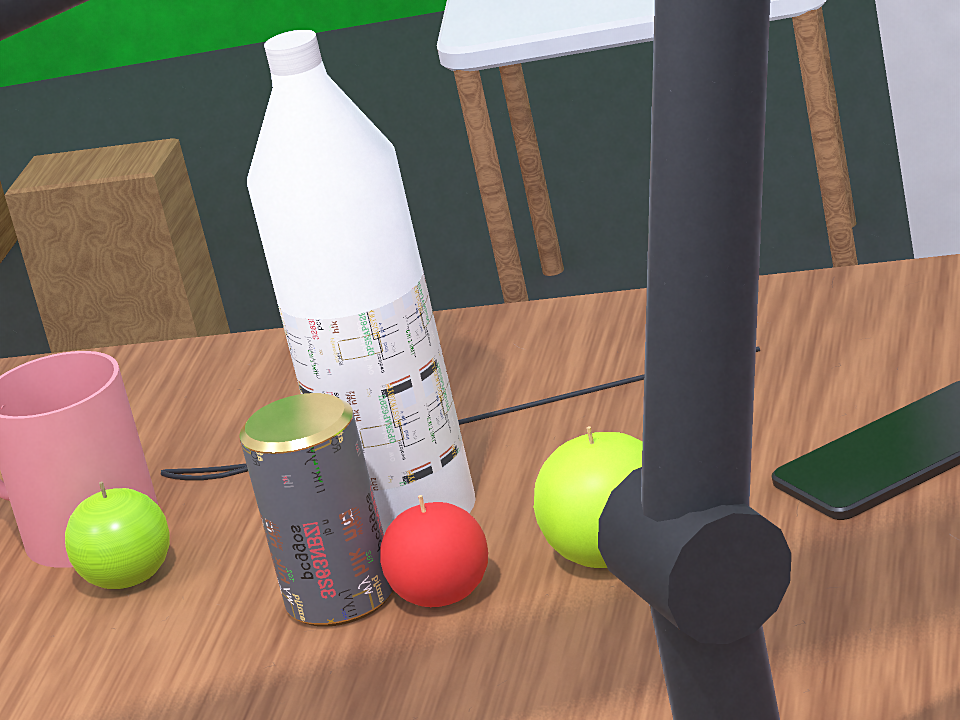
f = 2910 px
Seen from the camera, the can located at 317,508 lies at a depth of 5.4 ft.
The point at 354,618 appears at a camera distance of 5.5 ft.
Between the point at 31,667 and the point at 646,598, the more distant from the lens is the point at 31,667.
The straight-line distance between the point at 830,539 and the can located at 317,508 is 1.0 ft.
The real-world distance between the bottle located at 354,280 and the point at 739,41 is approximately 1.6 ft.
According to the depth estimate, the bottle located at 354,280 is 5.5 ft from the camera.
